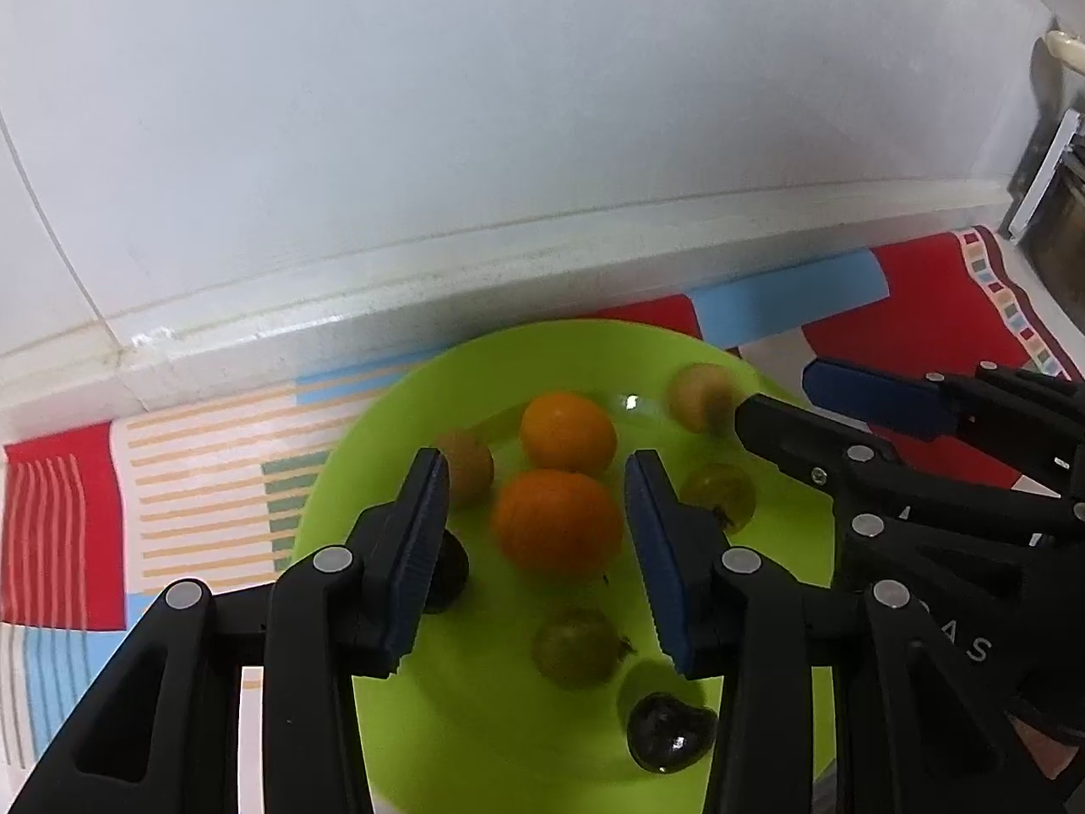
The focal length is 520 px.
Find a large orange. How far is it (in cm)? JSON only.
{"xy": [558, 521], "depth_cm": 14.6}
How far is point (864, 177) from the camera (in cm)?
26.3
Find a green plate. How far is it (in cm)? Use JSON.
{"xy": [476, 756], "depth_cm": 11.8}
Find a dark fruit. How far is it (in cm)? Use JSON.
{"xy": [670, 730], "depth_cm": 11.3}
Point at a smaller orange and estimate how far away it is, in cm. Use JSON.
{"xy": [569, 432], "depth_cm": 17.6}
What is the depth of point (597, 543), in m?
0.149
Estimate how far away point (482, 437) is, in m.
0.193
